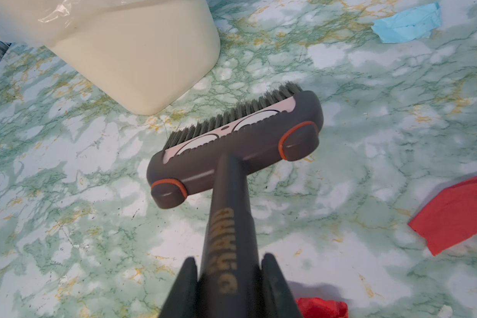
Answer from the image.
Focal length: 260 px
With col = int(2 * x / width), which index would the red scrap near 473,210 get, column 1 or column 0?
column 1
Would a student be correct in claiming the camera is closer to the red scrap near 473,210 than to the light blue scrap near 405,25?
yes
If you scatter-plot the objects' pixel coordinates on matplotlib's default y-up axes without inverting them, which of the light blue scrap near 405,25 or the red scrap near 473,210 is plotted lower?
the light blue scrap
